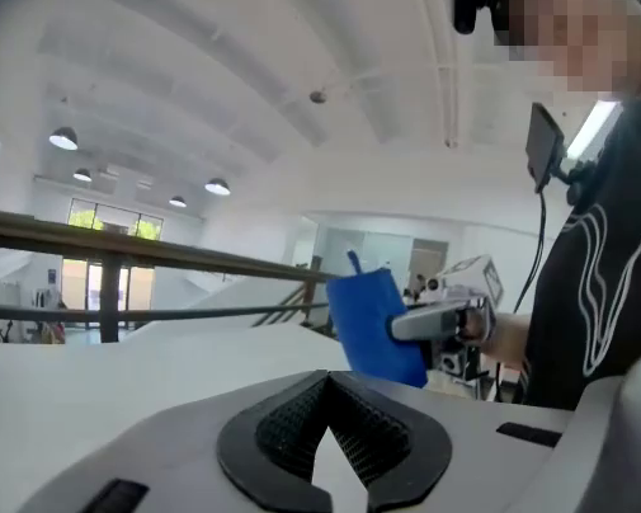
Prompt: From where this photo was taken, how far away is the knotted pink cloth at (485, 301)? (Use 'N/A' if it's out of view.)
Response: N/A

